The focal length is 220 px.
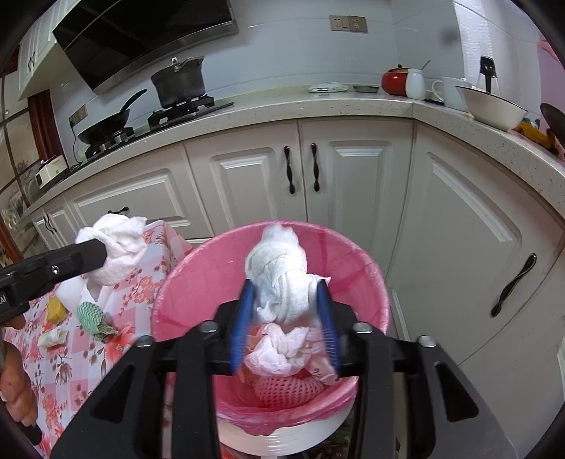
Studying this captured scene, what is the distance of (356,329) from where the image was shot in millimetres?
76

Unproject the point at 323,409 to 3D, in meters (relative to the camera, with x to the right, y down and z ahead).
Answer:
(0.026, 0.117, 0.109)

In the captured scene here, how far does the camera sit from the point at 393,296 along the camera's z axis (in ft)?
2.417

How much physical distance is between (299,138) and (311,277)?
0.442m

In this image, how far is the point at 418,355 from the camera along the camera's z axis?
6.0 centimetres

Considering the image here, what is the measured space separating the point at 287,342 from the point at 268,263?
0.496ft

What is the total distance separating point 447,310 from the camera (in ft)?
1.179

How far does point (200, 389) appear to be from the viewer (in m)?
0.048

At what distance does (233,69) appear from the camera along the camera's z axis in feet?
2.619

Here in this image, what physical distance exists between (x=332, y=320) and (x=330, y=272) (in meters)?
0.202

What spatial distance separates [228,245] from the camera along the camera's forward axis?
28.5 centimetres

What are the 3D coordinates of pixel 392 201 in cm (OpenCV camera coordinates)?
(31.3, -9.3, 56.7)

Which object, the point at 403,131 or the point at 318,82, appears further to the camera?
the point at 318,82

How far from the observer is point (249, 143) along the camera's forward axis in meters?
0.489

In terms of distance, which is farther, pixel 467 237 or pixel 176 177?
pixel 176 177

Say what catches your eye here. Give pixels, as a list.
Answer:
- pink foam net (288, 387)
- green rag (94, 318)
- pink floral cloth (81, 353)

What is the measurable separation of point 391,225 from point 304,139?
0.378 m

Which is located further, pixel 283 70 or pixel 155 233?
pixel 283 70
